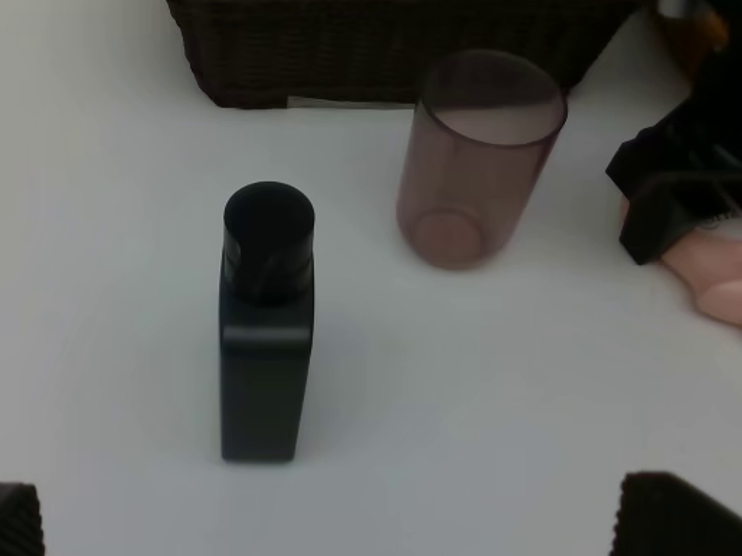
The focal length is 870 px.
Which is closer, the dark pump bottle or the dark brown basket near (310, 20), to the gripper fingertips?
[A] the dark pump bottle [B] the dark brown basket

A

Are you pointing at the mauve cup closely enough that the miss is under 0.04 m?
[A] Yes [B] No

B

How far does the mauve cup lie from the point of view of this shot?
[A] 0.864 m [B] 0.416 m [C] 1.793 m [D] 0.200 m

B

